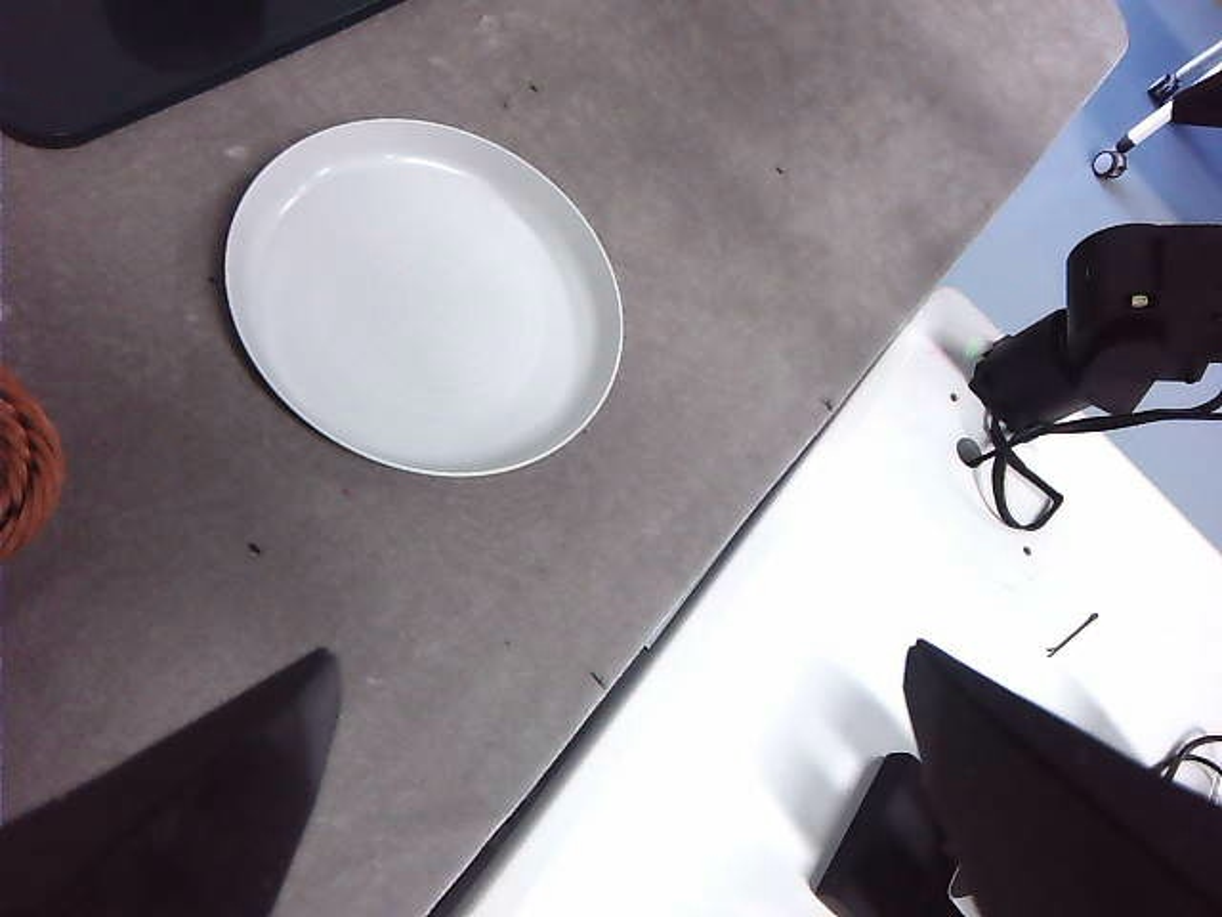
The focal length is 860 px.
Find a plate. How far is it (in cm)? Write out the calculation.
Location: (424, 295)
Endpoints: (238, 204), (610, 390)
Apparent size = sqrt((610 - 238)^2 + (390 - 204)^2) = 416 px
Physical size ≈ 18.9 cm
Distance = focal length * physical size / apparent size = 860 * 18.9 / 416 = 39.1 cm
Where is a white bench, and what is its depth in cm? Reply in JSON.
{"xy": [860, 690], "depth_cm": 45.7}
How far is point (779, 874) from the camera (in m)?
0.406
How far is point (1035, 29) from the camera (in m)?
0.754
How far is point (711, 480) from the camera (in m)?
0.460
